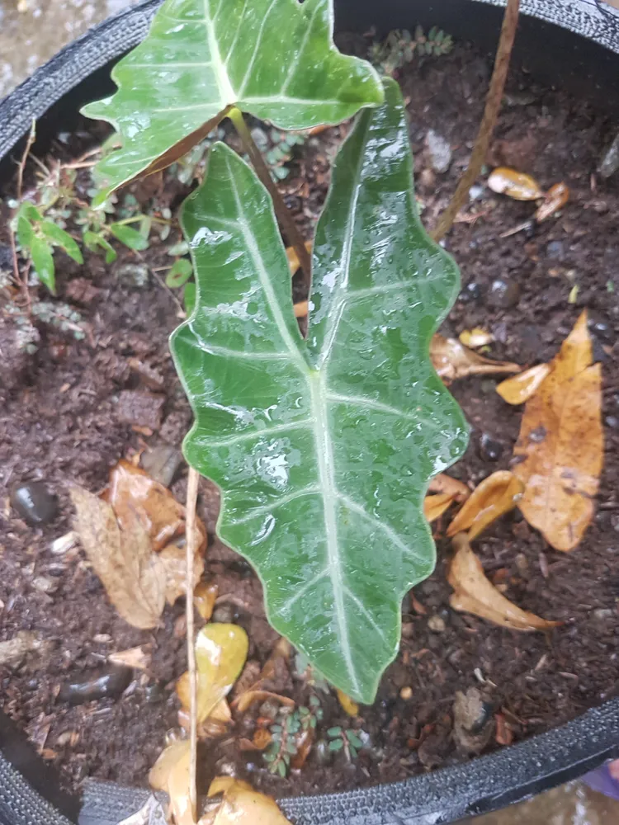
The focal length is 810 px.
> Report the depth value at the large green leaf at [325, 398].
11.2 inches
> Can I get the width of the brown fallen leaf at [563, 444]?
1.5 inches
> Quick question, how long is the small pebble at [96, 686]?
1.3 inches
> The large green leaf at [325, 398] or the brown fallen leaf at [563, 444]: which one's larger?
the large green leaf
